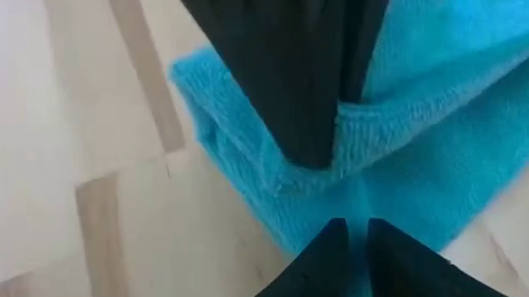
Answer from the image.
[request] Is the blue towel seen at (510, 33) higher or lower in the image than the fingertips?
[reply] higher
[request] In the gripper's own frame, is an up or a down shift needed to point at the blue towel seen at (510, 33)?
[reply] up
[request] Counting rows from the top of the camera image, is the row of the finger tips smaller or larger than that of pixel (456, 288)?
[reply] smaller
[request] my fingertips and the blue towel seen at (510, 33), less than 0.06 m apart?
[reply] no
